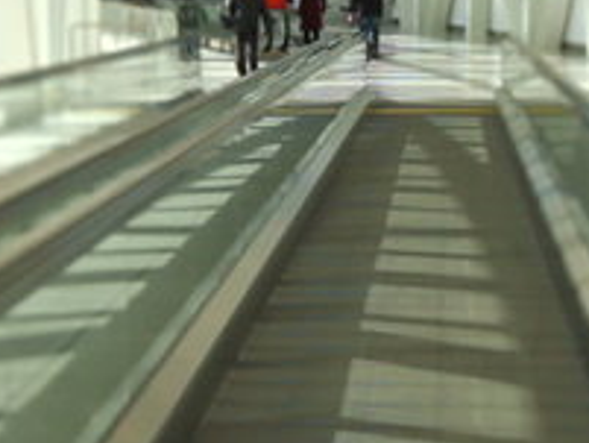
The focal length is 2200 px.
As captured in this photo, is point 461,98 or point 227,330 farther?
point 461,98

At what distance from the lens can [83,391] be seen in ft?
23.6

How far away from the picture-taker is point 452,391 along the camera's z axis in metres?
9.77

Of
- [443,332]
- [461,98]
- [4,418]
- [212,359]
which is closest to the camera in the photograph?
[4,418]

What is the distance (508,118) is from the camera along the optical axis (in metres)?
23.3

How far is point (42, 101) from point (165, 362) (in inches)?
121

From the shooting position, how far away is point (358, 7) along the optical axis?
40864mm

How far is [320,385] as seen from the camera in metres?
9.81

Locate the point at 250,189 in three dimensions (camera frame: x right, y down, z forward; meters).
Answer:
(-0.27, -0.20, 13.46)

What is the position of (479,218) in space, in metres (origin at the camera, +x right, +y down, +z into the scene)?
(1.36, -0.02, 16.32)

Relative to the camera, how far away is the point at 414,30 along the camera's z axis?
6360 cm

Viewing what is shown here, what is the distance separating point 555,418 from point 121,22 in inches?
1129

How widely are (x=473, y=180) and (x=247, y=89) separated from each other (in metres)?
2.21

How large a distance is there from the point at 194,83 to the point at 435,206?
7880 mm

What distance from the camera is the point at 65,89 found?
12651mm

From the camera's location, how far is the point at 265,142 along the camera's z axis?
15.1 meters

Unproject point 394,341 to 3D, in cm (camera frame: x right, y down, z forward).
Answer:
(50, 60, 1106)

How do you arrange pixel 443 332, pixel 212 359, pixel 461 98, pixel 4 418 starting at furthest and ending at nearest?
pixel 461 98, pixel 443 332, pixel 212 359, pixel 4 418

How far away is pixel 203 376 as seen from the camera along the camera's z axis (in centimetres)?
909

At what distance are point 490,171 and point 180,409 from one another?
1180 centimetres

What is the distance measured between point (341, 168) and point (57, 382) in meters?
13.4

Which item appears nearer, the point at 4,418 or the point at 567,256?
the point at 4,418
